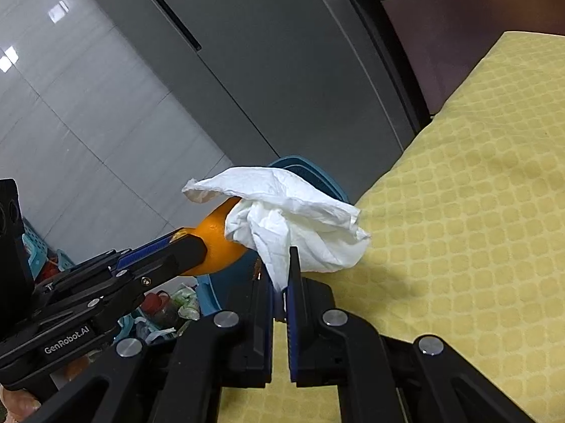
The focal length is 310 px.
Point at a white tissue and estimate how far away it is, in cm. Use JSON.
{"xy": [280, 211], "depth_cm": 12.3}
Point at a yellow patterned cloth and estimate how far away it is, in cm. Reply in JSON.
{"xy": [524, 224], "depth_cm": 12.9}
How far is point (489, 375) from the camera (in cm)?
9.4
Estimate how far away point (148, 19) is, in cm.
85.2
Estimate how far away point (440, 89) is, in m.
0.583
